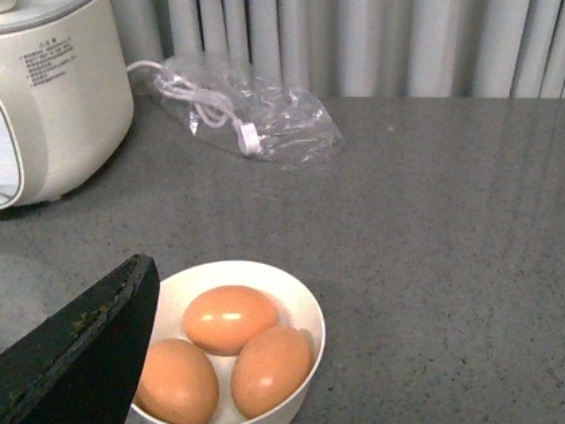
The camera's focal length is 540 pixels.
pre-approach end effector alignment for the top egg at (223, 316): 6.8 centimeters left / 17.7 centimeters down
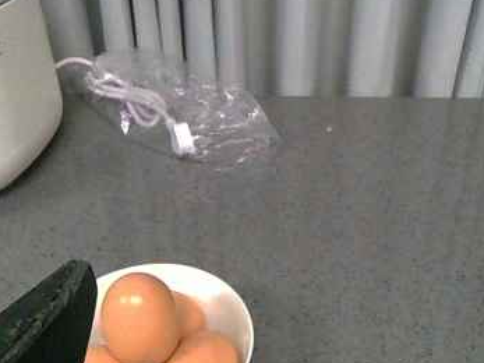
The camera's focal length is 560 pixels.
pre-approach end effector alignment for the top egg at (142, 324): 7.1 centimeters left / 14.5 centimeters down
